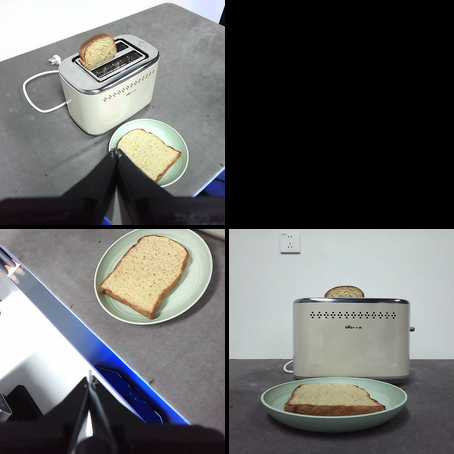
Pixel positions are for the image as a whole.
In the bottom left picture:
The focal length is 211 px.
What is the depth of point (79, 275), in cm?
45.5
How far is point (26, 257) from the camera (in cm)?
53.2
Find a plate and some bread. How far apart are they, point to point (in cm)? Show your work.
Plate: pixel (198, 276), depth ≈ 35.3 cm
Bread: pixel (145, 273), depth ≈ 37.1 cm
Offset in the image plane ≈ 8.3 cm
Depth offset = 37.1 - 35.3 = 1.8 cm
Total distance = sqrt(offset in the image plane^2 + depth offset^2) = sqrt(8.3^2 + 1.8^2) = 8.5 cm
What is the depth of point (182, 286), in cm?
35.8
